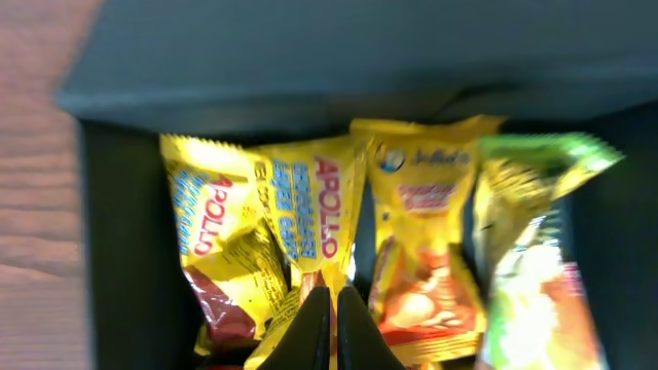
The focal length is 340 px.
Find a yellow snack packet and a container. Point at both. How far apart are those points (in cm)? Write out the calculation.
Yellow snack packet: at (227, 248), depth ≈ 13.1 cm
Container: at (248, 72), depth ≈ 9.4 cm
Offset across the image ≈ 5.9 cm
Depth offset = 13.1 - 9.4 = 3.7 cm
Total distance = √(offset across the image² + depth offset²) = √(5.9² + 3.7²) = 7.0 cm
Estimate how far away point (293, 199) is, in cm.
11.7
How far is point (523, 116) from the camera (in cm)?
12.9
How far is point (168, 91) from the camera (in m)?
0.096
